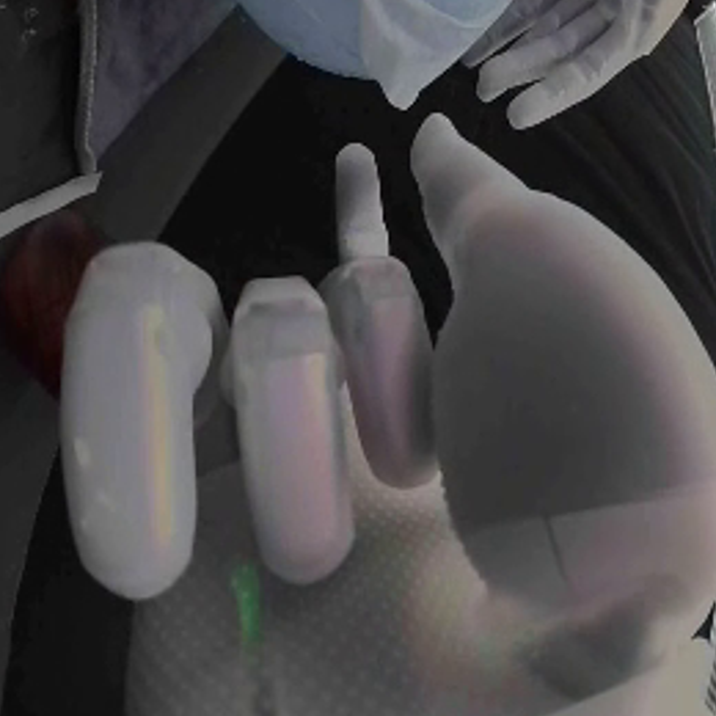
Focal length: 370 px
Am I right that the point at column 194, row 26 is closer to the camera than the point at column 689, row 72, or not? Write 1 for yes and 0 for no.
1
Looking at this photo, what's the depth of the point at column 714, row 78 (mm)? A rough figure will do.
1179
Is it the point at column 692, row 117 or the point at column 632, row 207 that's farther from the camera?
point at column 692, row 117
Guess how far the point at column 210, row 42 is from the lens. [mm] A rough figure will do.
231
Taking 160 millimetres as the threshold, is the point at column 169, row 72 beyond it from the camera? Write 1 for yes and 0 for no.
1
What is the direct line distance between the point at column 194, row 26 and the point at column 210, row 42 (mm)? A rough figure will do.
29
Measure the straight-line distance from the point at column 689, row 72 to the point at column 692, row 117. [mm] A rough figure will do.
356
